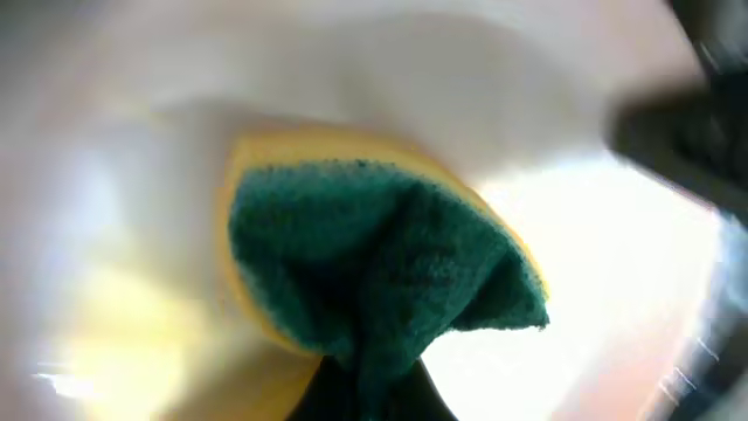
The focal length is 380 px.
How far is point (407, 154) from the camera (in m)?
0.094
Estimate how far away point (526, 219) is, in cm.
11.4
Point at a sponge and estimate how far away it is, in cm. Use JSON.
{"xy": [375, 261], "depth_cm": 9.6}
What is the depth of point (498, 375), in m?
0.131
